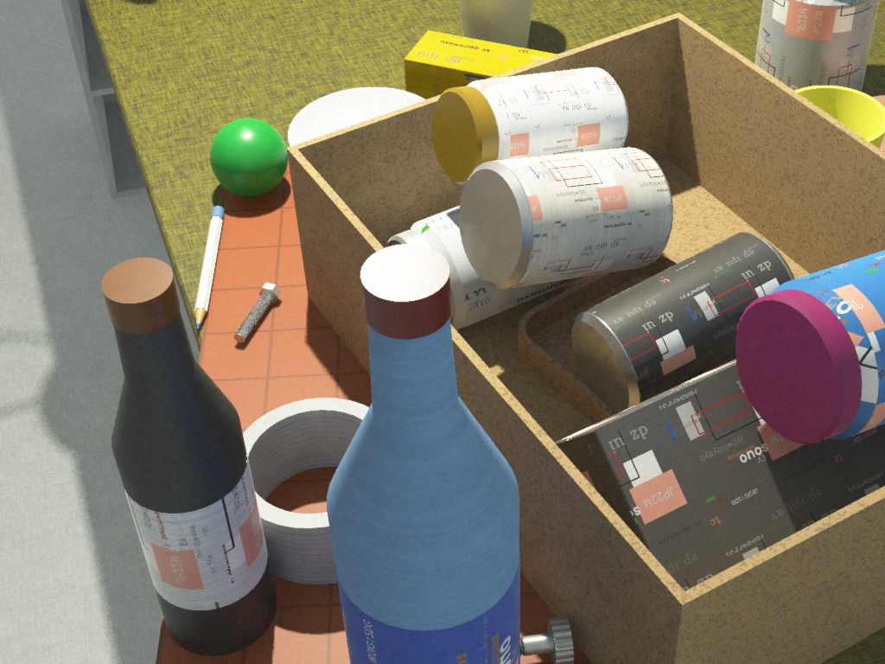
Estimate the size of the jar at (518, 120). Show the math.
Real span ≈ 12.1 cm
Edge pixels: (433, 140), (623, 97)
Span in pixels = √((623 − 433)² + (140 − 97)²) = 195 px
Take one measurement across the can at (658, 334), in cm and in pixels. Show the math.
Real span ≈ 13.4 cm
Edge pixels: (582, 373), (790, 269)
Span in pixels = √((790 − 582)² + (373 − 269)²) = 233 px
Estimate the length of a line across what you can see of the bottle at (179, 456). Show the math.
Real span ≈ 5.8 cm
Edge pixels: (120, 474), (243, 437)
Span in pixels = √((243 − 120)² + (474 − 437)²) = 128 px
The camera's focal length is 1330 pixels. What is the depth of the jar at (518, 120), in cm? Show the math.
Depth = focal length × real span ÷ span in pixels = 1330 × 12.1 ÷ 195 = 82.5 cm
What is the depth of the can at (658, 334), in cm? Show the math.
Depth = focal length × real span ÷ span in pixels = 1330 × 13.4 ÷ 233 = 76.5 cm
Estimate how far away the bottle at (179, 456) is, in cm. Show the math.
Depth = focal length × real span ÷ span in pixels = 1330 × 5.8 ÷ 128 = 60.3 cm
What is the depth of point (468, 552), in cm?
50.0
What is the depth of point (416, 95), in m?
1.035
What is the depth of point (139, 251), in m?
2.285
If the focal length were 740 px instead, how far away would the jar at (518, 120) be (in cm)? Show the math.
Depth = focal length × real span ÷ span in pixels = 740 × 12.1 ÷ 195 = 45.9 cm
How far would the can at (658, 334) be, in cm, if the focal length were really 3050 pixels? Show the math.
Depth = focal length × real span ÷ span in pixels = 3050 × 13.4 ÷ 233 = 175.4 cm
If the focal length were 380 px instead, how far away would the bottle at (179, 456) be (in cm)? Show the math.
Depth = focal length × real span ÷ span in pixels = 380 × 5.8 ÷ 128 = 17.2 cm
